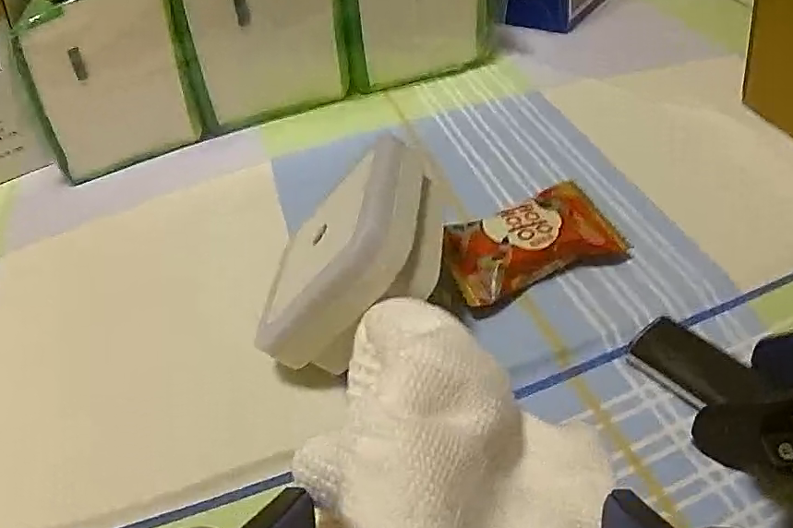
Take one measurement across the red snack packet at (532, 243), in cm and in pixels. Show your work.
Real size ≈ 2.9 cm
Endpoints: (518, 204), (545, 276)
Size in the image = √((545 − 518)² + (276 − 204)²) = 77 px
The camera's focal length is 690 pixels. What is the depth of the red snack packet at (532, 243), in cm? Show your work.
Depth = focal length × real size / size in the image = 690 × 2.9 / 77 = 26.0 cm
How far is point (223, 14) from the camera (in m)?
0.298
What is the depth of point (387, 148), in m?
0.210
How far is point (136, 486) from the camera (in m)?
0.194
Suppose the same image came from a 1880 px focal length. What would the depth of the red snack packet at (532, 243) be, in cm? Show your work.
Depth = focal length × real size / size in the image = 1880 × 2.9 / 77 = 70.8 cm
